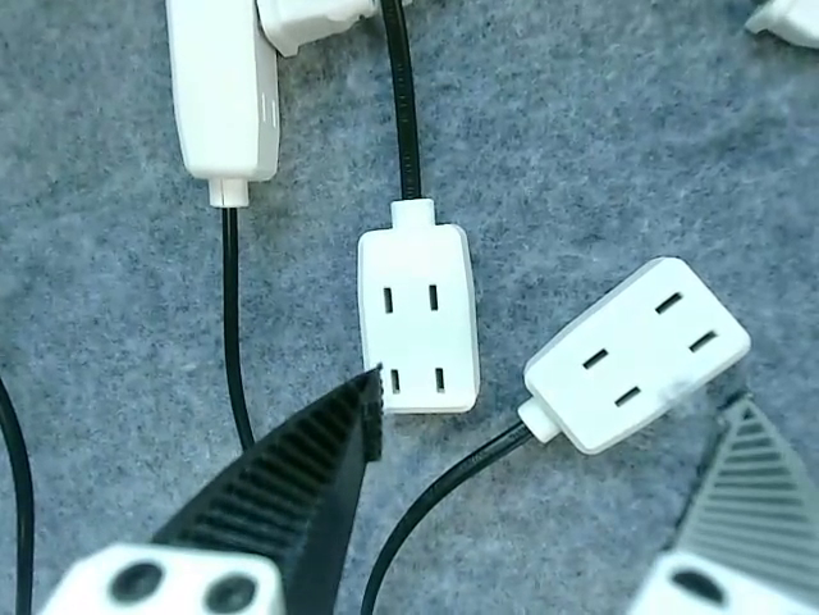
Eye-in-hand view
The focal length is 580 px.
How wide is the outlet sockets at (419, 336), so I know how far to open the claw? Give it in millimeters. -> For the outlet sockets at (419, 336), the width is 33 mm.
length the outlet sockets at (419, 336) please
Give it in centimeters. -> End to end, the outlet sockets at (419, 336) spans about 6.1 cm.
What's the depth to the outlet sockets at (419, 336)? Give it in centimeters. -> In camera coordinates, the outlet sockets at (419, 336) has a depth of 16.3 cm.
